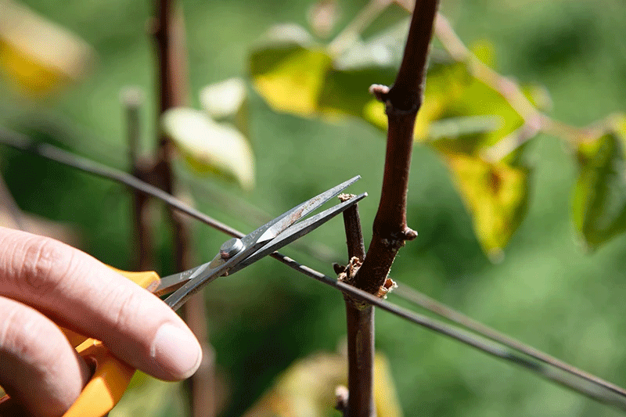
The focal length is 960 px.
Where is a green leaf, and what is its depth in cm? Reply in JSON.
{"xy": [491, 198], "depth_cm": 27.2}
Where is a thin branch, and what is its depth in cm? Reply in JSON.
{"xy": [138, 172], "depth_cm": 34.4}
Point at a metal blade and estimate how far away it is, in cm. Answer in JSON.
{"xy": [247, 247], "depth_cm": 22.8}
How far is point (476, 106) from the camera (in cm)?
26.1
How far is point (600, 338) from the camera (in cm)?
49.8
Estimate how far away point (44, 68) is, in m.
0.491
